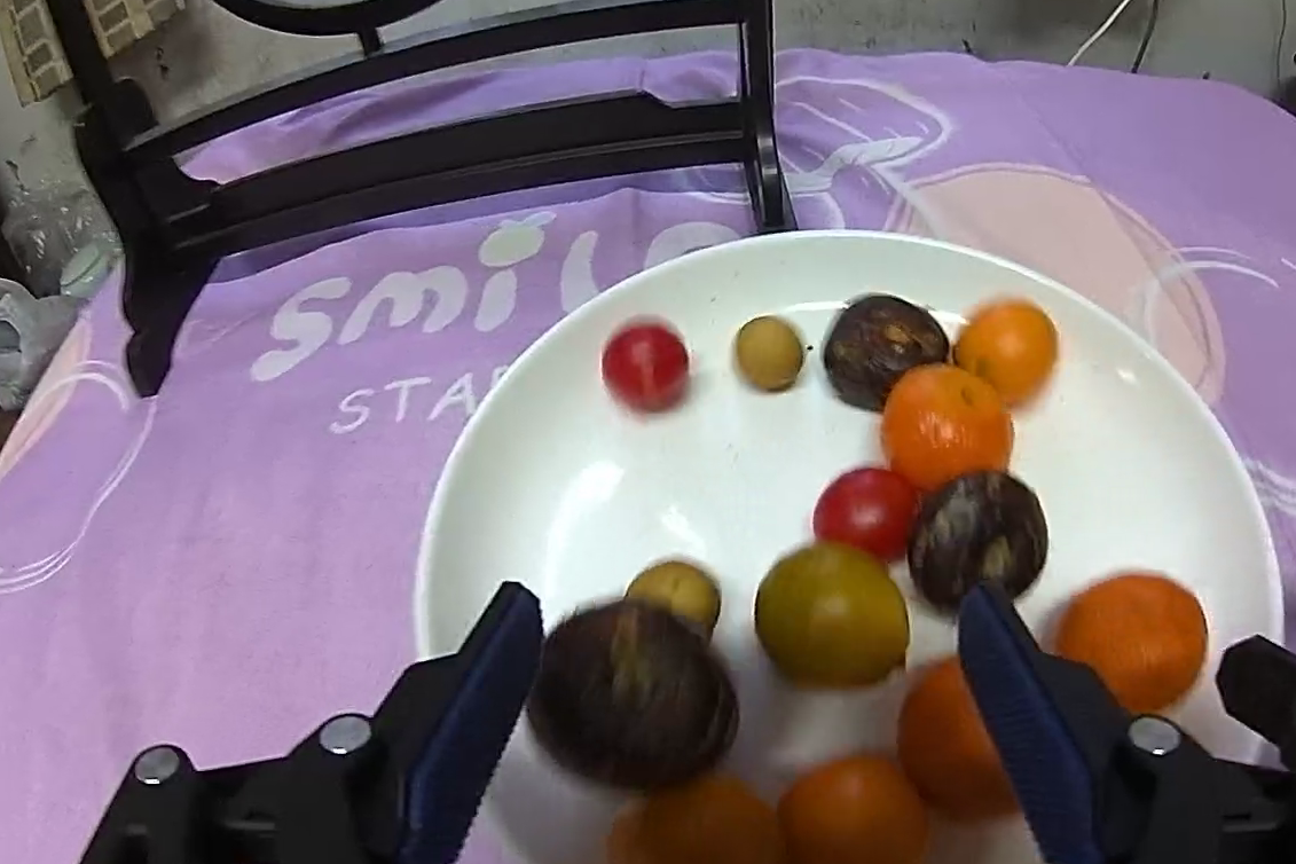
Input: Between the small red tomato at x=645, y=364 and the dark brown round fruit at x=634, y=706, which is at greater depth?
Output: small red tomato
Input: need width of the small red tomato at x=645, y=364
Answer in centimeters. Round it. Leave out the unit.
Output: 3
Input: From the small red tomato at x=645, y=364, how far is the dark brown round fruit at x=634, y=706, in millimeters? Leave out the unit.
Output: 127
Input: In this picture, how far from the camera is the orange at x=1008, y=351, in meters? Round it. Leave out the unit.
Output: 0.22
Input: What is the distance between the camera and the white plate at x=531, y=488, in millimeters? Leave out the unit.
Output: 216
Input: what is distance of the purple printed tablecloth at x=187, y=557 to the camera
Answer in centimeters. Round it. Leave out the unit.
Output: 21
